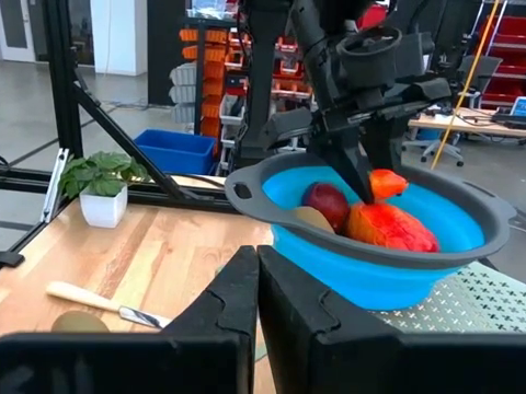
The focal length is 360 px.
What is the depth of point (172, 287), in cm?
52.1
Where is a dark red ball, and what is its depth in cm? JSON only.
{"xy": [328, 203], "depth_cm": 35.2}
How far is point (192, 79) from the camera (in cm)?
262.2
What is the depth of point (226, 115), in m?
2.461
